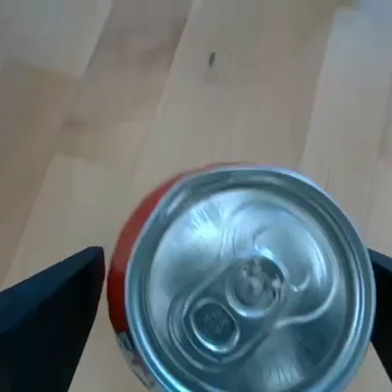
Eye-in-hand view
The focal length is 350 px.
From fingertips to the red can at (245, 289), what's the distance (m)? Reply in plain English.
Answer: Straight-line range from the fingertips to the red can at (245, 289): 0.023 m.
